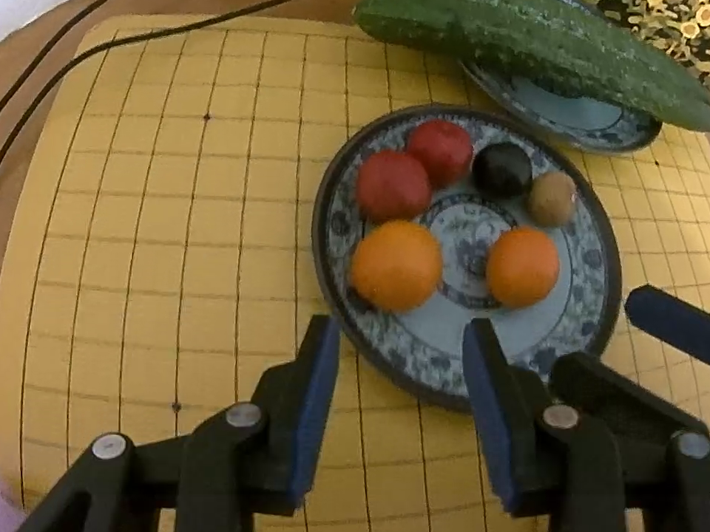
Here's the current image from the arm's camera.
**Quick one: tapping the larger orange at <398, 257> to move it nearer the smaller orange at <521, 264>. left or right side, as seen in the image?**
Left

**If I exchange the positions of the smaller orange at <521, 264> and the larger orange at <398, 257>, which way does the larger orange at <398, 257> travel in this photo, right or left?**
Right

